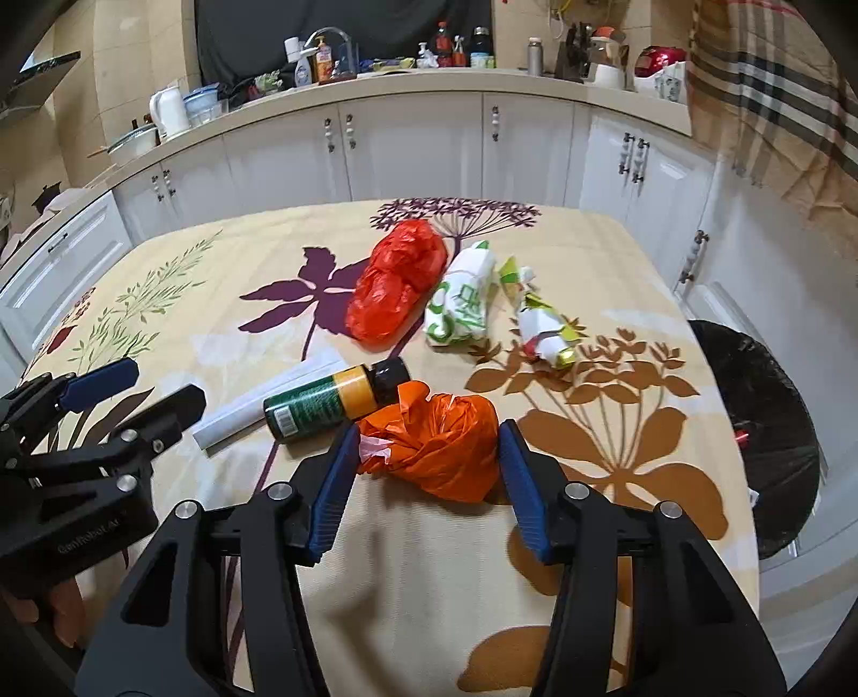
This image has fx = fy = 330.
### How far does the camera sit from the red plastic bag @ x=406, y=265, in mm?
191 mm

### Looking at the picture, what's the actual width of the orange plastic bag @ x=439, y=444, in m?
0.035 m

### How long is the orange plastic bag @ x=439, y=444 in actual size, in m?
0.052 m

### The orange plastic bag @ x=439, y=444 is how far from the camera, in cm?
10.7 cm

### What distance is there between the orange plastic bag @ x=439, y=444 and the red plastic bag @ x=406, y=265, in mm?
117 mm

